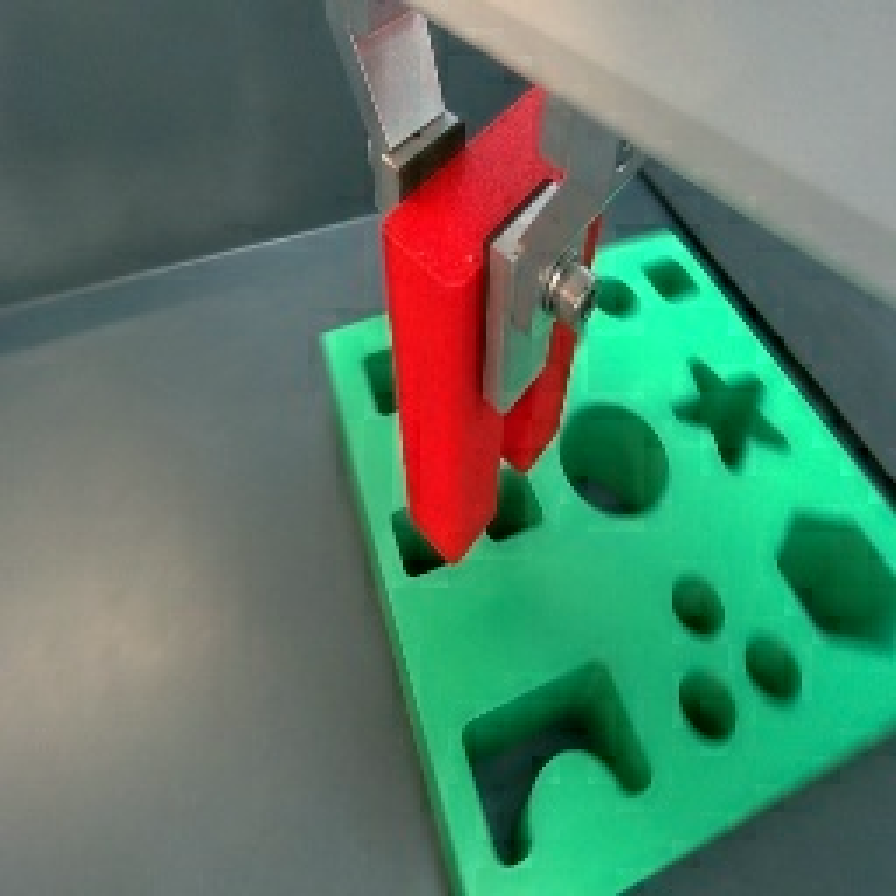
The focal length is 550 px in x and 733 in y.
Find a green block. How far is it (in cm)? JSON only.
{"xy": [684, 617], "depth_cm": 24.7}
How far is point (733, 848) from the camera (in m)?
0.230
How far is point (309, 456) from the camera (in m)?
0.324
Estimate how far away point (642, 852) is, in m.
0.185
